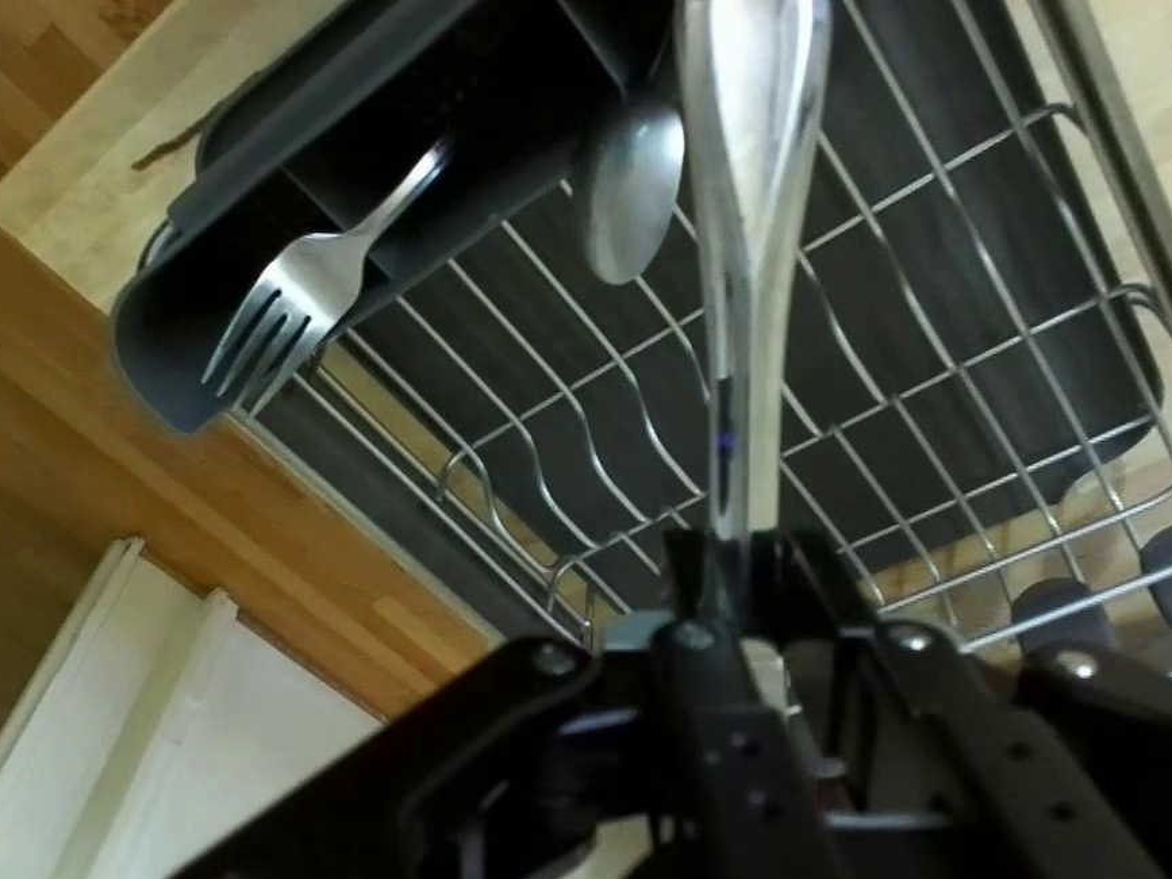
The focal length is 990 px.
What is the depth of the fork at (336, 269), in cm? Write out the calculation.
Real size ≈ 2.4 cm
Opposite edges: (297, 238), (360, 288)
Apparent size = √((360 - 297)² + (288 - 238)²) = 80 px
Distance = focal length × real size / apparent size = 990 × 2.4 / 80 = 29.7 cm
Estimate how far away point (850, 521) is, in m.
0.503
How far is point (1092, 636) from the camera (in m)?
0.447
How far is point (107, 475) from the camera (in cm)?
186.0
